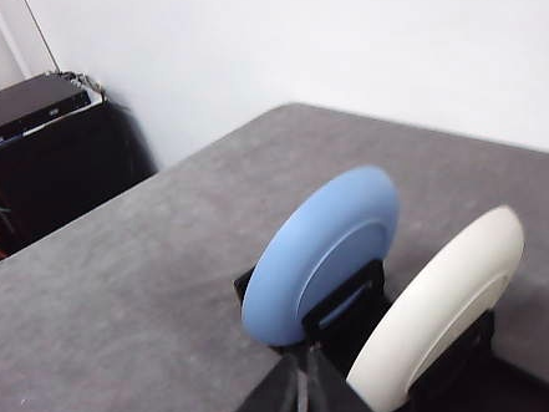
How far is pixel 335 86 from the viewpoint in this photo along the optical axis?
107.1cm

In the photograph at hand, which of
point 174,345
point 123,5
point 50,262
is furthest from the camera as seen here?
point 123,5

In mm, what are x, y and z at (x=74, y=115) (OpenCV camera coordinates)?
(-625, -282, 1818)

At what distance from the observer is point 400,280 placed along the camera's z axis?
0.635 m

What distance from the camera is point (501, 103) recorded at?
0.809 meters

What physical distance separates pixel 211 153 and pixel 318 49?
277 mm

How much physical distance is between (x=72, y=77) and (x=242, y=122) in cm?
100.0

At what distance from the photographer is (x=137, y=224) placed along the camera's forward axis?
2.964 feet

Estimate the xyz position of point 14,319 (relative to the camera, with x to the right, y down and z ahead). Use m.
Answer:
(-0.346, 0.152, 0.763)

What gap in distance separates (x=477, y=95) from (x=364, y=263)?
0.425m

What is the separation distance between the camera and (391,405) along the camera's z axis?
0.386 metres

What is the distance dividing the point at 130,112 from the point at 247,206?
120.8 cm

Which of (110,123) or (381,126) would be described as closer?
(381,126)

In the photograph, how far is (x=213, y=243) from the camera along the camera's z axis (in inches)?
31.62

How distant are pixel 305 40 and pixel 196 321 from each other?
623mm

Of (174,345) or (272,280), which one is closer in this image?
(272,280)

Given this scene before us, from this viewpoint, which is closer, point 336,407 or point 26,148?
point 336,407

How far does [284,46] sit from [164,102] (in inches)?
25.81

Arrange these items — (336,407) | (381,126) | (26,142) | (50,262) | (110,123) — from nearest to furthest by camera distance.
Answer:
(336,407), (50,262), (381,126), (26,142), (110,123)

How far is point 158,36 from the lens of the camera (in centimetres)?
152.0

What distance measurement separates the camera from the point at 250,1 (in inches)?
45.07

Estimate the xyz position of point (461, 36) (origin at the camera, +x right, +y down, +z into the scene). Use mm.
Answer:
(266, -241, 809)

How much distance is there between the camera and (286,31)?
43.45 inches
